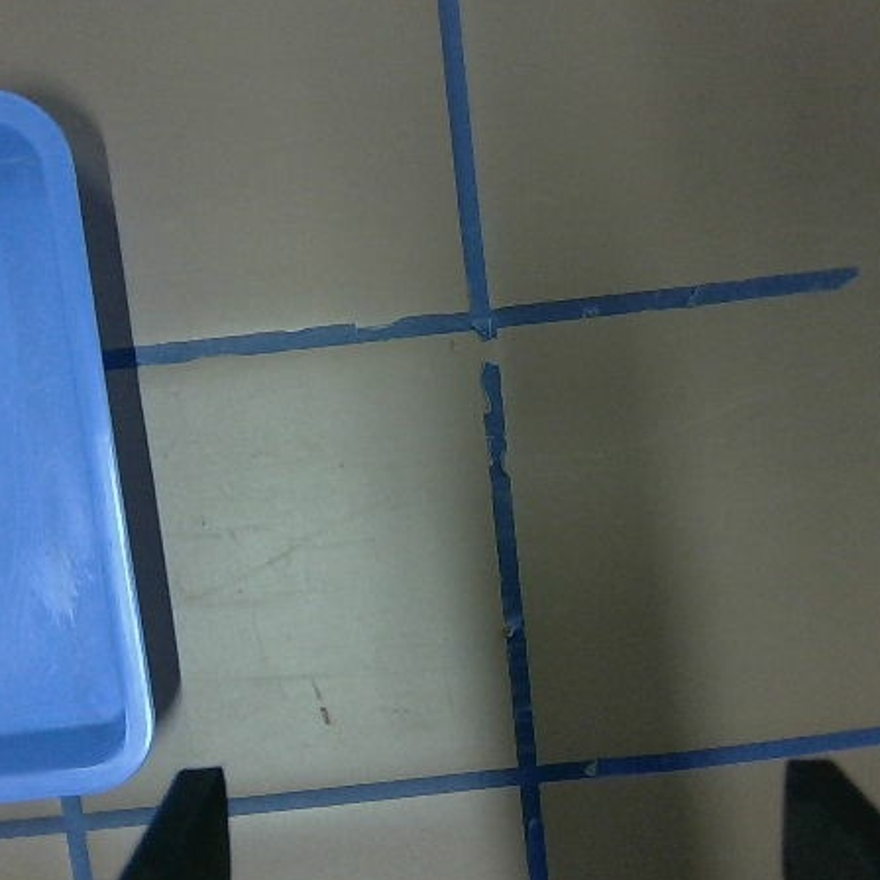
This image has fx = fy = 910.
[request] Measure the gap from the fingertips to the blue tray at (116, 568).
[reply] The gap between the jaw tips and the blue tray at (116, 568) is about 312 mm.
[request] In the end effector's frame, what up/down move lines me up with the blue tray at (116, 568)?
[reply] The TCP, moving up or down in the tool frame to center on the blue tray at (116, 568), needs to go 26 mm down.
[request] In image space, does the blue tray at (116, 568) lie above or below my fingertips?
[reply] In the frame, the blue tray at (116, 568) is above the fingertips.
